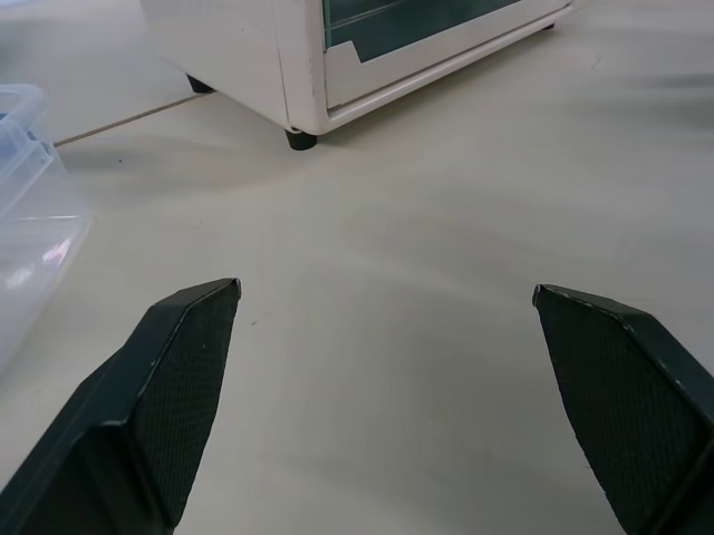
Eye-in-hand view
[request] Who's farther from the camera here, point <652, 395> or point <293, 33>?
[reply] Point <293, 33>
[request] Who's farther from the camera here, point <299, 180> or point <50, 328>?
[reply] Point <299, 180>
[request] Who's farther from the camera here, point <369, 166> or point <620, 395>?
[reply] Point <369, 166>
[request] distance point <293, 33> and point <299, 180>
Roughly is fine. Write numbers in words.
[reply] Seven centimetres
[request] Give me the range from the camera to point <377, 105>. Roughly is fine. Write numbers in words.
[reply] Twenty-six centimetres
